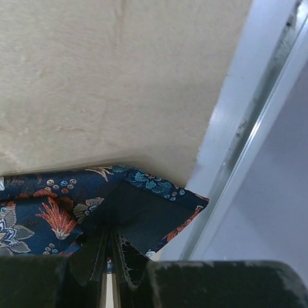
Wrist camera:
Operator: Tell me how far into the scene the metal rail at (246, 141) sits, measured from the camera.
Robot: Approximately 16.2 cm.
Operator: Say the depth of the spot at (150, 59).
Robot: Approximately 10.1 cm.
Operator: I need the depth offset of the spot at (18, 253) relative to the spot at (184, 15), please.
Robot: Approximately 2.7 cm.
Operator: How far off is the spot at (285, 92) from whoever took this picture?
Robot: Approximately 14.8 cm.
Operator: How much distance separates the camera from the spot at (95, 124)?
Robot: Approximately 11.1 cm.
